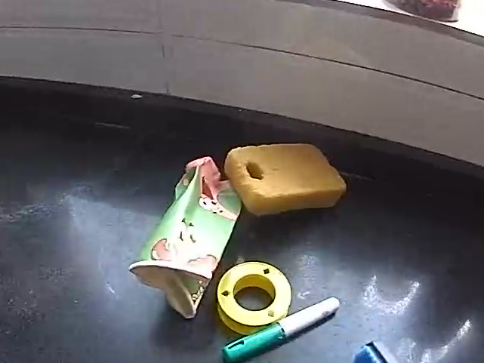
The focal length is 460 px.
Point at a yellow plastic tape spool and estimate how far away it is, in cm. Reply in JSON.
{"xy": [248, 274], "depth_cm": 36.3}
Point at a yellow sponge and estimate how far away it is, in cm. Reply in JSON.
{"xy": [274, 179], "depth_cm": 38.2}
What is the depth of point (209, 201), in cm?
38.3
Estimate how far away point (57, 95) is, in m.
0.526
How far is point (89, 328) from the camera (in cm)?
36.3
